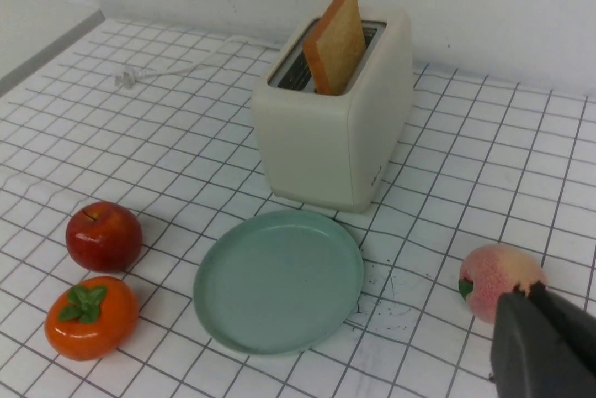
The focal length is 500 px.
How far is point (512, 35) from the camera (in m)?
0.710
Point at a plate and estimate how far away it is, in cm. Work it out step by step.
Position in the image: (277, 283)
Opposite edges: (193, 299), (363, 266)
Apparent size = √((363 − 193)² + (299 − 266)²) = 173 px
Physical size ≈ 18.8 cm
Distance = focal length × physical size ÷ apparent size = 500 × 18.8 ÷ 173 = 54.3 cm
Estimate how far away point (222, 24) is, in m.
0.959
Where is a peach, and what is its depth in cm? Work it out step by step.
Position in the image: (498, 268)
Opposite edges: (465, 300), (528, 254)
Apparent size = √((528 − 465)² + (300 − 254)²) = 78 px
Physical size ≈ 7.4 cm
Distance = focal length × physical size ÷ apparent size = 500 × 7.4 ÷ 78 = 47.4 cm
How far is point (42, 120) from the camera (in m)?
0.859
